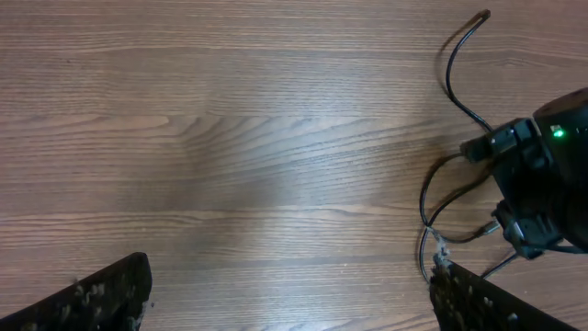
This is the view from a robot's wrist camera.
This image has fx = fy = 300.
<question>Tell me the distance from the viewpoint to the tabletop near (230, 138).</question>
<answer>0.396 meters</answer>
<question>Tell me the distance from the viewpoint to pixel (123, 107).</question>
<answer>0.380 meters</answer>
<question>Tell me the distance from the viewpoint to pixel (478, 32).</question>
<answer>0.431 meters</answer>
